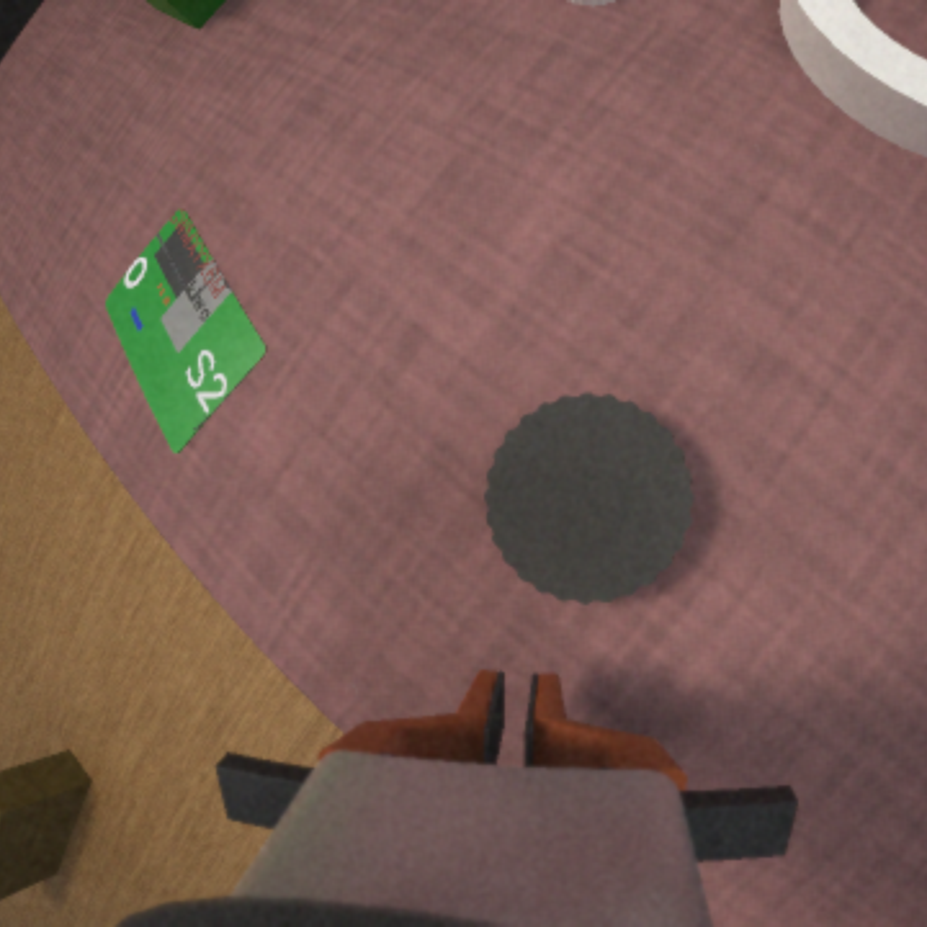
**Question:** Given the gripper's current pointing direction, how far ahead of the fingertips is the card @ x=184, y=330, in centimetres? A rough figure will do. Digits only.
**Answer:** 7

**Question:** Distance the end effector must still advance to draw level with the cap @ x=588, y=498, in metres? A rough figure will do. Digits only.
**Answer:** 0.02

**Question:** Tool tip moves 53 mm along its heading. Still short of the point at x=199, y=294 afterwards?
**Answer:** Yes

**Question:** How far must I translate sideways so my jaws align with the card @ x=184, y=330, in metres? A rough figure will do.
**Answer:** left by 0.13

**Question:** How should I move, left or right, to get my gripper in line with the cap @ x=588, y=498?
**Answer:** right

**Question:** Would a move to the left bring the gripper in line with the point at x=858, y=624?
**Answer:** No

